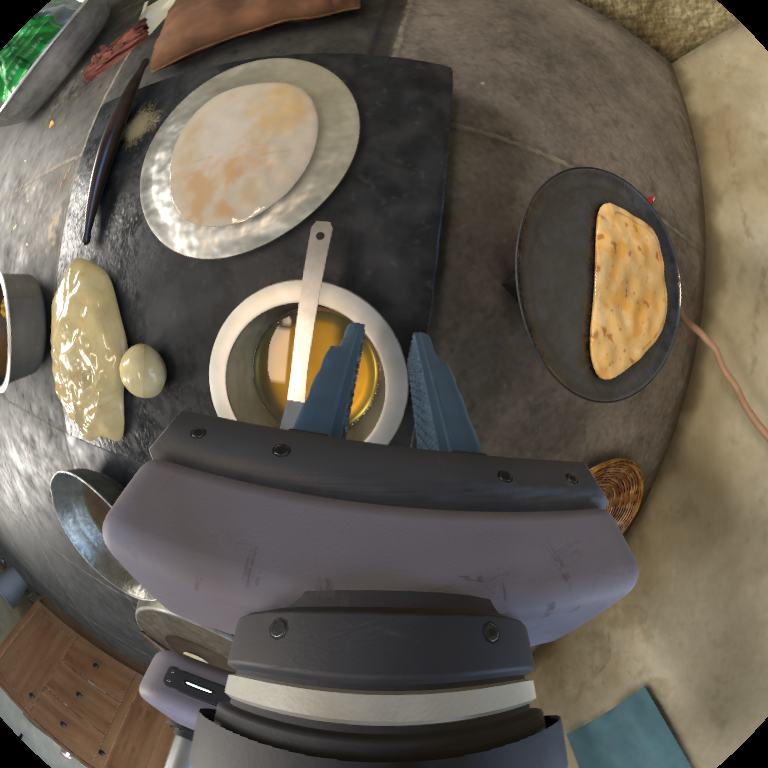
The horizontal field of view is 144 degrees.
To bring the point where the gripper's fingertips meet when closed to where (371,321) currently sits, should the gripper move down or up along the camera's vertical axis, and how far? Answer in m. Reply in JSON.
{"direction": "up", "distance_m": 0.026}

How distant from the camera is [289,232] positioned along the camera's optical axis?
300 millimetres

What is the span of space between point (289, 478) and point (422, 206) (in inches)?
12.74

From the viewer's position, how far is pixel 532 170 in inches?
12.97

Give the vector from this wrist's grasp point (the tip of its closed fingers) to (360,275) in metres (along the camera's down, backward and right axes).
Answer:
(-0.090, -0.109, -0.027)

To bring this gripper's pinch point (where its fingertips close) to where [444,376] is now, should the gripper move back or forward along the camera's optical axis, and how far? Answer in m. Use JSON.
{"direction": "back", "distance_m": 0.059}

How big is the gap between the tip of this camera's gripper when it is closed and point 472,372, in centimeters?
22.8

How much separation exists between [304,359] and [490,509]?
8.59 inches

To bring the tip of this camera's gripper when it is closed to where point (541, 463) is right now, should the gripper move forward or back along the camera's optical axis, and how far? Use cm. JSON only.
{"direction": "back", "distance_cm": 12.5}

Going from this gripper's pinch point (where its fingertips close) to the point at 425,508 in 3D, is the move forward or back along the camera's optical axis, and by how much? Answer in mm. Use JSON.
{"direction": "back", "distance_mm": 141}

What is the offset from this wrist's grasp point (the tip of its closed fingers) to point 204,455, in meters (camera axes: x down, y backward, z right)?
(0.044, 0.142, -0.045)

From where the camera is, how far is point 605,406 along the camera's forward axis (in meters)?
0.420

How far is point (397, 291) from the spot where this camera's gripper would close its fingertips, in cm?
13.5

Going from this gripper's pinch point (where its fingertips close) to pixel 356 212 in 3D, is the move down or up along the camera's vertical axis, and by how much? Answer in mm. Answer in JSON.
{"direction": "up", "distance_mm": 160}

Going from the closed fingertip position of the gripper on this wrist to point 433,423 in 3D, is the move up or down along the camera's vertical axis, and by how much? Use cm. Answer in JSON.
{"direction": "down", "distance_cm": 4.2}

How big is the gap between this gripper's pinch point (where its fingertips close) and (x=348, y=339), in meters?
0.043

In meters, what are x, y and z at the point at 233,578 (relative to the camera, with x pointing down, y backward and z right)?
(0.033, -0.041, -0.026)

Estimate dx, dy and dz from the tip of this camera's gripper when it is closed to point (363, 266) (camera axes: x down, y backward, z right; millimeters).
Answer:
(-99, -106, -24)

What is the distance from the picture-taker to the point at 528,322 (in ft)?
0.876

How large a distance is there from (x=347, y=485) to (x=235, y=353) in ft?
0.836
